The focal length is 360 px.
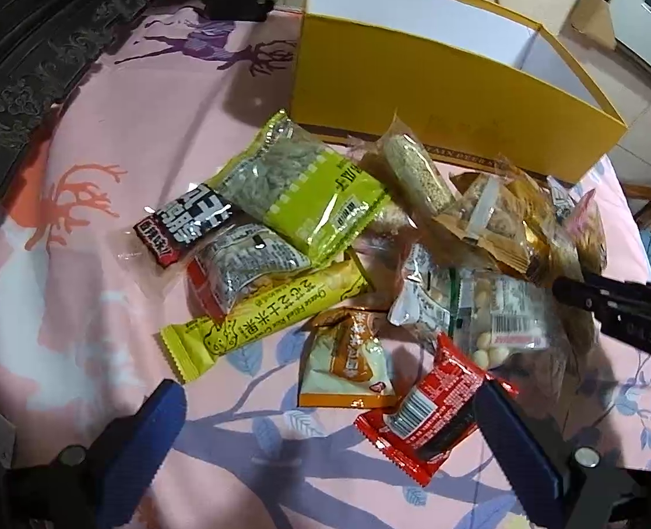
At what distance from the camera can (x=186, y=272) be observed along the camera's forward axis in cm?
22.9

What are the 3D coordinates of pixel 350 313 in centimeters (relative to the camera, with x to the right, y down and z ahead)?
(1.4, 2.8, 20.3)

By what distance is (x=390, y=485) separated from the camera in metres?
0.186

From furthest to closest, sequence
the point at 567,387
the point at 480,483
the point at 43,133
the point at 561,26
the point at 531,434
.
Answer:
the point at 561,26
the point at 43,133
the point at 567,387
the point at 480,483
the point at 531,434

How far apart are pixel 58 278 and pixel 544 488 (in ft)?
0.921

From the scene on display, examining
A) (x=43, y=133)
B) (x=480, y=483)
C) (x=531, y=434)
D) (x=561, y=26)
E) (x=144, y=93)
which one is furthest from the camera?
(x=561, y=26)

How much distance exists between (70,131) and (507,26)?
53.2 cm

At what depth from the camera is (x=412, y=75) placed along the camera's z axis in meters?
0.238

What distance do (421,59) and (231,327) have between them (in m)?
0.225

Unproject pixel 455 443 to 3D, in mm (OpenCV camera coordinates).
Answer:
(78, 107, 185)

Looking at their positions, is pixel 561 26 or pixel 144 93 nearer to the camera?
pixel 144 93

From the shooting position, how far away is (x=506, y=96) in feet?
0.797

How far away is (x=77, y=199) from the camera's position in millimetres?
220

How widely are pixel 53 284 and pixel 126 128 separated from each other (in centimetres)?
16.6

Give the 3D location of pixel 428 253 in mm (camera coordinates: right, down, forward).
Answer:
(65, -7, 222)

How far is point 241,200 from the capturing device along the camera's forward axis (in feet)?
0.747

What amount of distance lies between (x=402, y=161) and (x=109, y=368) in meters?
0.223

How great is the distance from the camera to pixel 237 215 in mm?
236

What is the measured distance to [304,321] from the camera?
228mm

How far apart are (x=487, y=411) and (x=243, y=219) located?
18.9 cm

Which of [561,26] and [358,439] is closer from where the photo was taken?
[358,439]

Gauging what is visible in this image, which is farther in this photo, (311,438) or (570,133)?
(570,133)

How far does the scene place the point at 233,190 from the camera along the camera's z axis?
0.230 meters
